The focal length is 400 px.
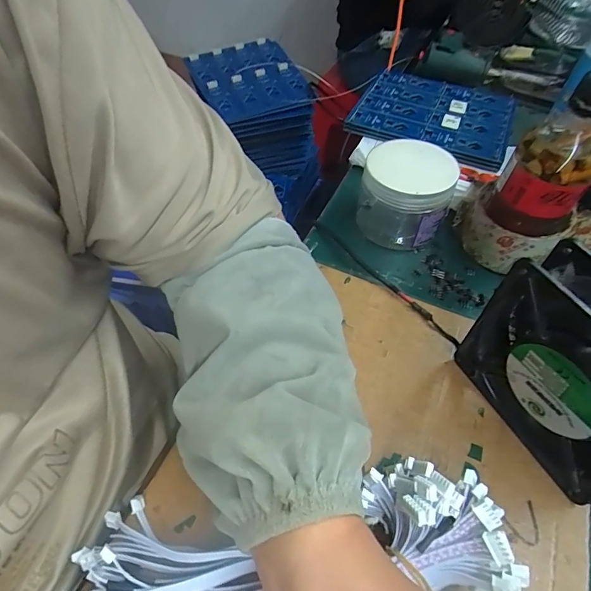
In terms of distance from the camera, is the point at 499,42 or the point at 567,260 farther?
the point at 499,42

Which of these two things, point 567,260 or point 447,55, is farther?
point 447,55

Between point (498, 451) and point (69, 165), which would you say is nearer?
point (69, 165)

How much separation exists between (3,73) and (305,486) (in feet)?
0.679

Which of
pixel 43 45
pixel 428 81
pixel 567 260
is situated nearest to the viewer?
pixel 43 45

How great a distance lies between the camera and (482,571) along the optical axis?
0.199 metres

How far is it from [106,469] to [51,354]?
0.097 meters

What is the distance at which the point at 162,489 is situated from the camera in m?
0.259

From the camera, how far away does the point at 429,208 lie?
1.135ft

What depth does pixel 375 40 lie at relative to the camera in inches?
37.18

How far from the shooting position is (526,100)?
54.1 centimetres

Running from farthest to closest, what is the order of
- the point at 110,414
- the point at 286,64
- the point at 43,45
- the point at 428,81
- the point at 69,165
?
the point at 286,64
the point at 428,81
the point at 110,414
the point at 69,165
the point at 43,45

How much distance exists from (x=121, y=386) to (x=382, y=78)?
529 mm

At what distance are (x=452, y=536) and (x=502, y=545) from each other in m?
0.024

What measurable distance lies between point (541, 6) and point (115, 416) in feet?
2.425

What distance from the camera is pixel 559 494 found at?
0.258 meters

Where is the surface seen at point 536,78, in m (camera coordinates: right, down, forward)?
(0.329, -0.296, 0.546)

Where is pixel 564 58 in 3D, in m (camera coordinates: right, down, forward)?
(0.387, -0.341, 0.575)

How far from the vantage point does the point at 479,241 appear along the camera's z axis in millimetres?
363

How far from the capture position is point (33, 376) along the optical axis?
0.668ft

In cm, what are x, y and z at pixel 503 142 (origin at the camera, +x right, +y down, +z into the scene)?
(24.7, -18.2, 47.5)

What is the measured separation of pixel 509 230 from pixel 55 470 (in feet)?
1.215

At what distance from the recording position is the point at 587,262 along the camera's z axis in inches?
8.92
